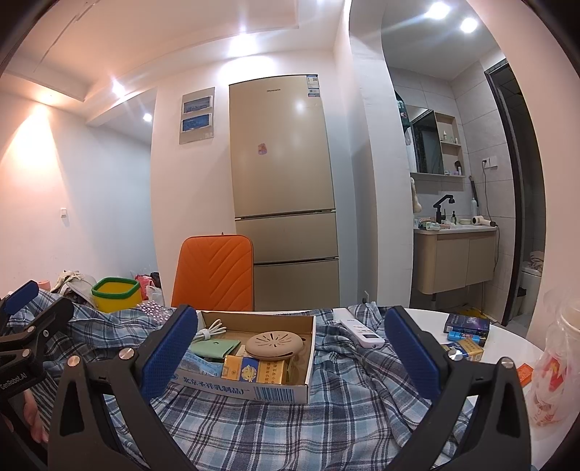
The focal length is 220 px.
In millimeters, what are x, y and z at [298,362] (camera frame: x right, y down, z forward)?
(16, 191, 316)

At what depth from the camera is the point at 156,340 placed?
0.222 feet

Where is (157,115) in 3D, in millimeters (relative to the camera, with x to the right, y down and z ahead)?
(-1231, -1192, 1573)

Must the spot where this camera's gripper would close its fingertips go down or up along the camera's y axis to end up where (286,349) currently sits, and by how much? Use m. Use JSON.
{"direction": "down", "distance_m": 0.106}

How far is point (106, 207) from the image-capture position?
2203 millimetres

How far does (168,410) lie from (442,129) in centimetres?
230.6

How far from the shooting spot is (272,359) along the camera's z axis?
0.260 meters

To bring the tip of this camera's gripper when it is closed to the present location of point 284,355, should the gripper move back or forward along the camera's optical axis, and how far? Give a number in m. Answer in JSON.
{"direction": "forward", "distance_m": 0.134}

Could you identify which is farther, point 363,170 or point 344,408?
point 363,170

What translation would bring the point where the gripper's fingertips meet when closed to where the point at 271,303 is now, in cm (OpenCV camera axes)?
(-9.8, 30.2, 106.3)

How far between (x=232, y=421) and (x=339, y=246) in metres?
1.561

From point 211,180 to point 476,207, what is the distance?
2.258 meters

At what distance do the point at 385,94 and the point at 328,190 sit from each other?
2.556 feet

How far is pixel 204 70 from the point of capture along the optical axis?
150.2 cm

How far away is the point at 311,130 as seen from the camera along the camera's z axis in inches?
42.27

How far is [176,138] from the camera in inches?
62.98

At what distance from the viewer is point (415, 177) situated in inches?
60.86

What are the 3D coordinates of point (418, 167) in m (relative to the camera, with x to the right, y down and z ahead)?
(1.043, -0.599, 1.505)

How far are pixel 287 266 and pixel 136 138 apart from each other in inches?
131.16

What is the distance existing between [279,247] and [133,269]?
281.6 cm

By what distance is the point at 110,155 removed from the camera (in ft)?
7.190

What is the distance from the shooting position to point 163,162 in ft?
5.343

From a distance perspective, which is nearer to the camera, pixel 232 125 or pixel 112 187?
pixel 232 125

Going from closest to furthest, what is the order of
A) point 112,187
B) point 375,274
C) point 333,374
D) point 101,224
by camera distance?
point 333,374 < point 375,274 < point 101,224 < point 112,187

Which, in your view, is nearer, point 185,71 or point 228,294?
point 228,294

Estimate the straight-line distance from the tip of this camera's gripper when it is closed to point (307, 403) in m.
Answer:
0.187

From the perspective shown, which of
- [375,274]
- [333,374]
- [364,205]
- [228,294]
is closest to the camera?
[333,374]
